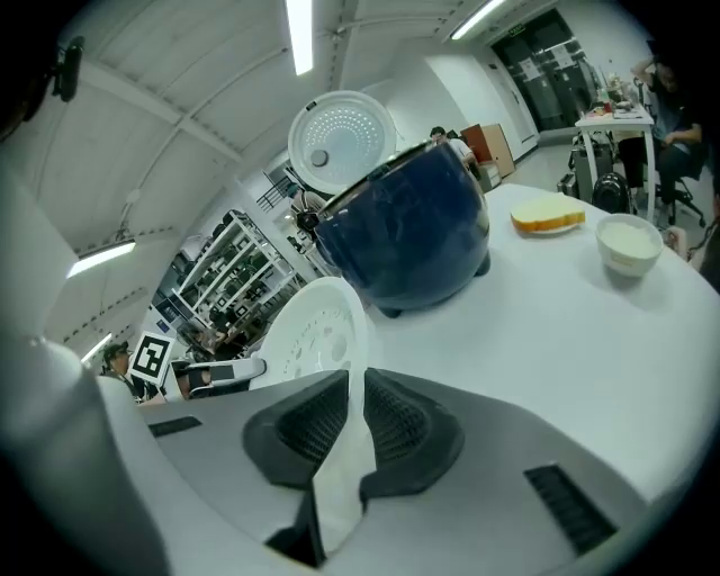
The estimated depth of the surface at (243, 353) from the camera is 2490 mm.
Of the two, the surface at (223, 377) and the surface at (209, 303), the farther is the surface at (209, 303).
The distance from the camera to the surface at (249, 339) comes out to 2594 mm.
